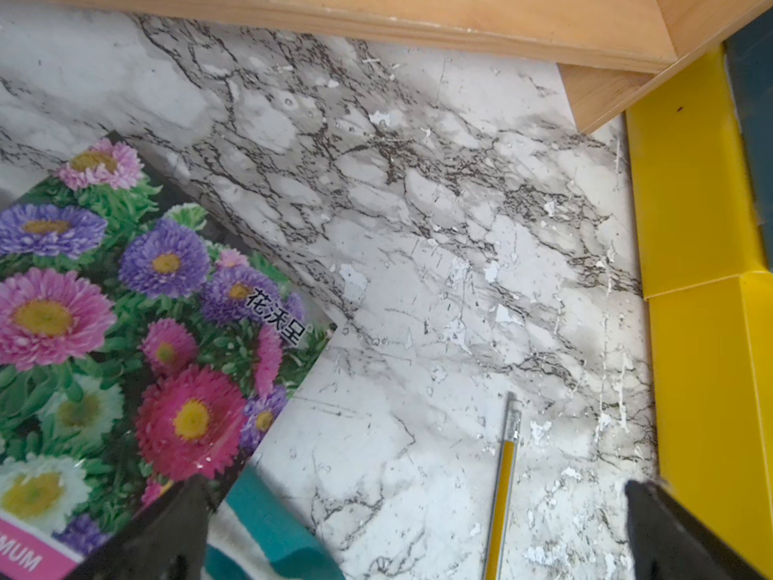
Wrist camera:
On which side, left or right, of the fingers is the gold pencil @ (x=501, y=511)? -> Right
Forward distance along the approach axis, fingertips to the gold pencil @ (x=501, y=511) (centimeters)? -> 7.2 centimeters
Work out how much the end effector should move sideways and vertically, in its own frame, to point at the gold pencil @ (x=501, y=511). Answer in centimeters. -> 4.2 centimeters to the right / 10.7 centimeters down
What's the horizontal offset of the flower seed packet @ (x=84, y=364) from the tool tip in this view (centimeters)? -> 10.5 centimeters to the left
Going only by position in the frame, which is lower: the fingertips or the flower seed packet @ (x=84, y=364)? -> The fingertips
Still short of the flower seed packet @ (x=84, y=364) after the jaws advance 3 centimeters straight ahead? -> Yes
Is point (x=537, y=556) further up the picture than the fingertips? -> No
